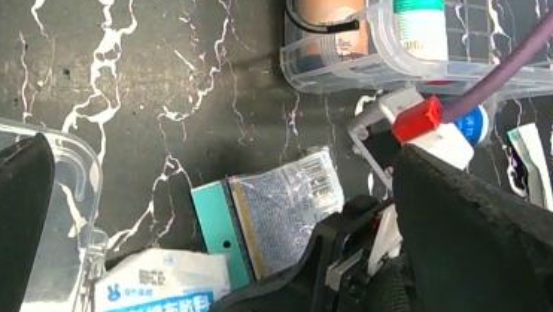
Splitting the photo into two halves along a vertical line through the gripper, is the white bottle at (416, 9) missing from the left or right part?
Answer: left
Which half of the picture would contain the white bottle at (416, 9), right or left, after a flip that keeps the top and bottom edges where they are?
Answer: left
